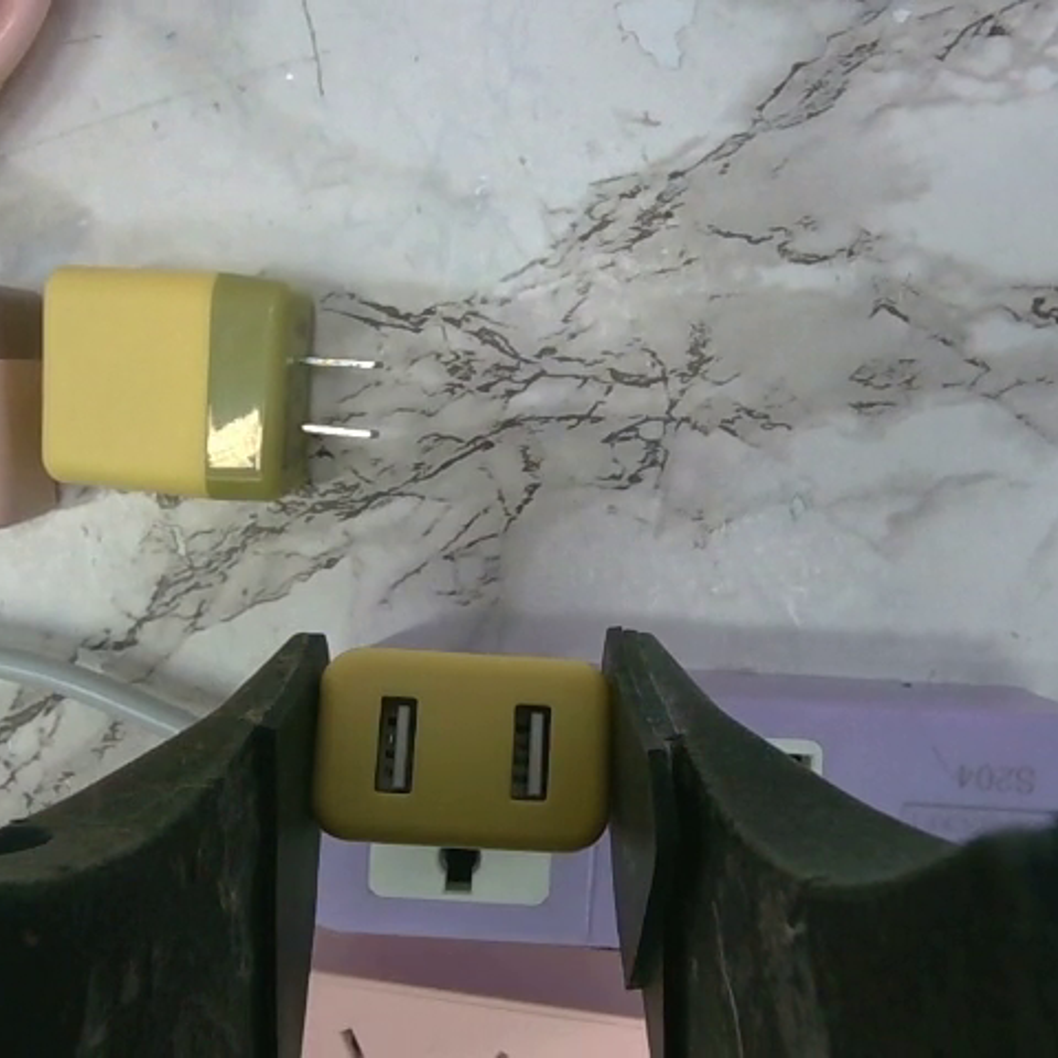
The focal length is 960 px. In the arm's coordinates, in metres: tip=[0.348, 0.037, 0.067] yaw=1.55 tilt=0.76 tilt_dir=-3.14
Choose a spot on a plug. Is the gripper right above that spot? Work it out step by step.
Plug: at (461, 737)
Where the gripper would land: (474, 653)
Offset right in the image: about 0.000 m
Offset up in the image: about -0.004 m
Image right, in the arm's axes = (cos(yaw), sin(yaw)) = (cos(1.55), sin(1.55)) = (0.021, 1.000)
Image up, in the arm's axes = (-sin(yaw), cos(yaw)) = (-1.000, 0.021)
Move = offset right * image right + offset up * image up = 0.000 * (0.021, 1.000) + (-0.004) * (-1.000, 0.021) = (0.004, 0.000) m
New position = tip + move = (0.348, 0.037) + (0.004, 0.000) = (0.352, 0.037) m
Distance to move = sqrt(0.004^2 + 0.000^2) = 0.004 m
Lined up (within 0.02 m)? 0.004 < 0.02, so yes
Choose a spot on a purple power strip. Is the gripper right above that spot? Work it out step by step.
Purple power strip: at (968, 759)
Where the gripper would land: (474, 653)
Offset right in the image: about 0.091 m
Offset up in the image: about -0.027 m
Image right, in the arm's axes = (cos(yaw), sin(yaw)) = (cos(1.55), sin(1.55)) = (0.021, 1.000)
Image up, in the arm's axes = (-sin(yaw), cos(yaw)) = (-1.000, 0.021)
Move = offset right * image right + offset up * image up = 0.091 * (0.021, 1.000) + (-0.027) * (-1.000, 0.021) = (0.029, 0.090) m
New position = tip + move = (0.348, 0.037) + (0.029, 0.090) = (0.377, 0.127) m
Distance to move = sqrt(0.029^2 + 0.090^2) = 0.095 m
Lined up (within 0.02 m)? 0.095 >= 0.02, so no
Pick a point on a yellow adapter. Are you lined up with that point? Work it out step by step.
Yellow adapter: at (177, 347)
Where the gripper would land: (474, 653)
Offset right in the image: about -0.054 m
Offset up in the image: about 0.050 m
Image right, in the arm's axes = (cos(yaw), sin(yaw)) = (cos(1.55), sin(1.55)) = (0.021, 1.000)
Image up, in the arm's axes = (-sin(yaw), cos(yaw)) = (-1.000, 0.021)
Move = offset right * image right + offset up * image up = -0.054 * (0.021, 1.000) + 0.050 * (-1.000, 0.021) = (-0.051, -0.053) m
New position = tip + move = (0.348, 0.037) + (-0.051, -0.053) = (0.297, -0.016) m
Distance to move = sqrt((-0.051)^2 + (-0.053)^2) = 0.074 m
Lined up (within 0.02 m)? 0.074 >= 0.02, so no
